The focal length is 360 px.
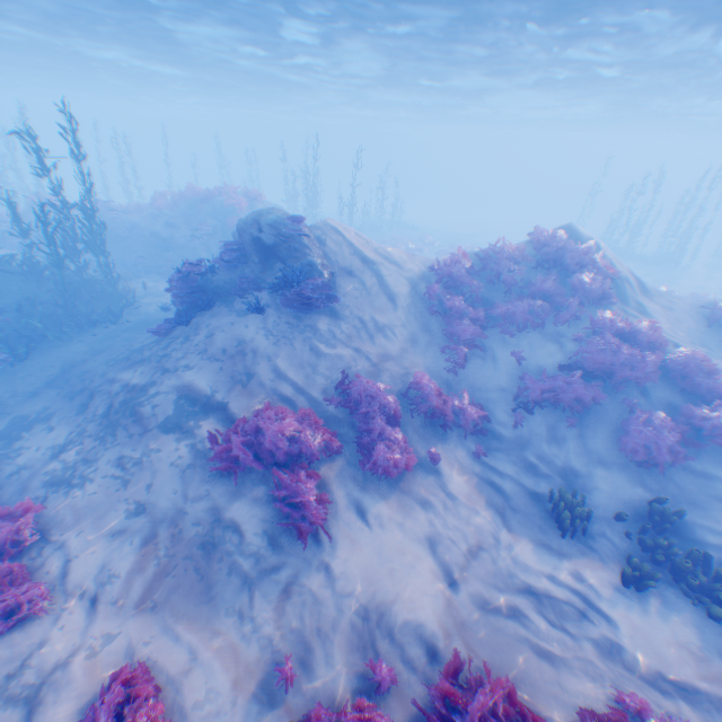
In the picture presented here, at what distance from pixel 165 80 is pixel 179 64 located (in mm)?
9547

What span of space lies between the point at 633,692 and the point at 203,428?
8828mm

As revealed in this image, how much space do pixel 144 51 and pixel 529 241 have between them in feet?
104

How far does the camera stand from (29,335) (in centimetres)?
1282

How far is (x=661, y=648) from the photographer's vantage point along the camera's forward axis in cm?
642

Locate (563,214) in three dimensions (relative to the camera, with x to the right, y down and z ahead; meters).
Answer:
(40.53, -29.24, 72.25)

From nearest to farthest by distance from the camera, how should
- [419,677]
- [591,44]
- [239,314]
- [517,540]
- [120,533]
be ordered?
[419,677] → [120,533] → [517,540] → [239,314] → [591,44]

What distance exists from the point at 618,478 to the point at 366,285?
8707 mm

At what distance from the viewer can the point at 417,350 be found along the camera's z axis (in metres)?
11.2

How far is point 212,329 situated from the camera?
10289 millimetres

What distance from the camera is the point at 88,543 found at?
21.9 ft

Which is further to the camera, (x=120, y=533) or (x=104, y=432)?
(x=104, y=432)

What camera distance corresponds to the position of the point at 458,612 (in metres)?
6.53

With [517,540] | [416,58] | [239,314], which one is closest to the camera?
[517,540]

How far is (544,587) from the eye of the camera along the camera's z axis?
23.9ft

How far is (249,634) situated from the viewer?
223 inches

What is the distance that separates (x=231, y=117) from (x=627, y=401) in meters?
81.1

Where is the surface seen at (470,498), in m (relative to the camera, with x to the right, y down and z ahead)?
(2.66, 3.32, 8.73)

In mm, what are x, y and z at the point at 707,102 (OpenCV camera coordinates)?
(29324, -21885, 30516)

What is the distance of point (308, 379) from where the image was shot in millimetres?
9656

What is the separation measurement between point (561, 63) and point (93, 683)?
33766 millimetres

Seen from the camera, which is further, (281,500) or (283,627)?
(281,500)

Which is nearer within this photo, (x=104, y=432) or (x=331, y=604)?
(x=331, y=604)
